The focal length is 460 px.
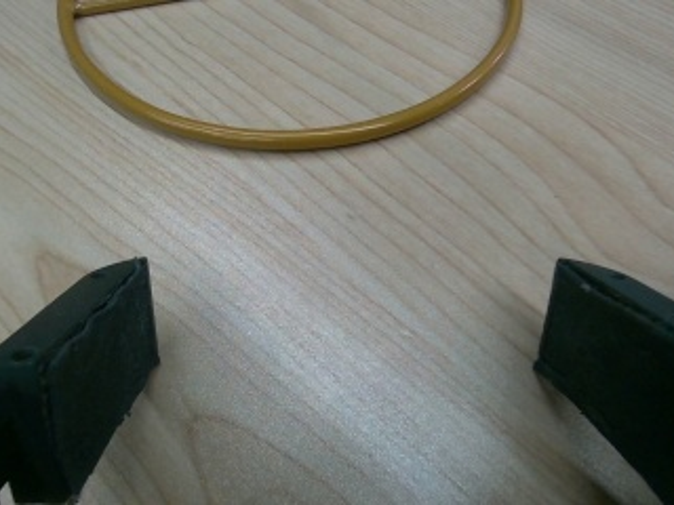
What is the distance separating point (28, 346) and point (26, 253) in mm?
66

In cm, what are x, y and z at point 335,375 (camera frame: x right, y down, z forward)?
(0.0, 2.6, 9.8)

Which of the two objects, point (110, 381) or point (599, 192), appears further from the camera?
point (599, 192)

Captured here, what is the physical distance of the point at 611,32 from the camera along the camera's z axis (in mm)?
156

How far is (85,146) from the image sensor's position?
12.5 centimetres

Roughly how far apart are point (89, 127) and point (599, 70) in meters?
0.156

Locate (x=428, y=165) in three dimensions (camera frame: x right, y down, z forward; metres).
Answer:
(0.025, -0.024, 0.126)

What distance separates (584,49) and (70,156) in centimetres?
16.1

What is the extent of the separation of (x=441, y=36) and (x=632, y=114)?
62mm

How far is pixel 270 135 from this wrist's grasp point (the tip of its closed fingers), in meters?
0.044

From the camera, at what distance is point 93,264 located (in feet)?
0.354

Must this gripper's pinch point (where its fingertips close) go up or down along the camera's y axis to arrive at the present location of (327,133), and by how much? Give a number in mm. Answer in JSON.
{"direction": "up", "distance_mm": 39}

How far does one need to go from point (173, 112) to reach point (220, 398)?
0.084 m

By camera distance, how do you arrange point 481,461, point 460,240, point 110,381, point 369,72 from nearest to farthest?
point 110,381
point 481,461
point 460,240
point 369,72

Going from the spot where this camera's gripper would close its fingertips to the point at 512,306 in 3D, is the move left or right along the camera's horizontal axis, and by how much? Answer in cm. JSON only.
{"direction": "right", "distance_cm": 3.9}

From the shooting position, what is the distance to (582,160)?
0.130 m

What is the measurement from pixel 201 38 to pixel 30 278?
92 millimetres

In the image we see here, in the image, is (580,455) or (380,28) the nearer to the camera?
(580,455)

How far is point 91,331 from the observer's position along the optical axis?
2.48 inches

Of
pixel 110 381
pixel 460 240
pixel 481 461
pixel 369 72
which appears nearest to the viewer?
pixel 110 381

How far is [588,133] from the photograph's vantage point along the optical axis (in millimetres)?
135

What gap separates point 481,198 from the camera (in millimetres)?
122

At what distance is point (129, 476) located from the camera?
8.7cm

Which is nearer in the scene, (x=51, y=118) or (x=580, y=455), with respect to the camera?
(x=580, y=455)

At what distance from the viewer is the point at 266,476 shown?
88 millimetres

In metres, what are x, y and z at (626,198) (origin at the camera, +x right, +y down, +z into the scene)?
(0.076, -0.014, 0.124)

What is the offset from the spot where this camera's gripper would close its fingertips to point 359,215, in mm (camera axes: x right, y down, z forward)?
(4, -16, 5)
